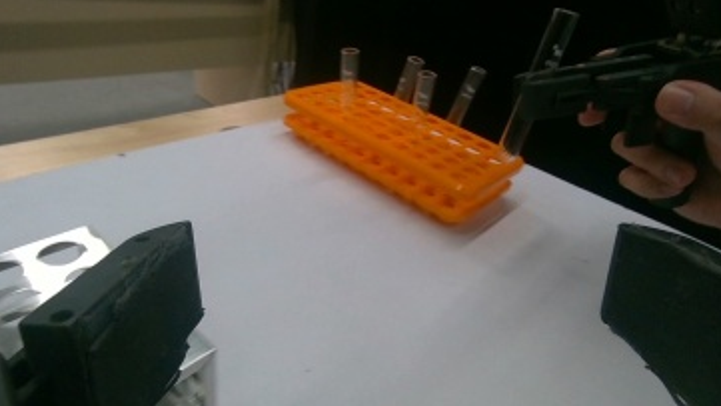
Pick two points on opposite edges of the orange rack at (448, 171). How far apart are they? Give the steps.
Actual size ≈ 25.0 cm
Edges: (288, 92), (497, 197)
Apparent size = √((497 - 288)² + (197 - 92)²) = 234 px
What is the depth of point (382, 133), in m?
0.429
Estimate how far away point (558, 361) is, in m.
0.290
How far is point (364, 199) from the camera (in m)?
0.415
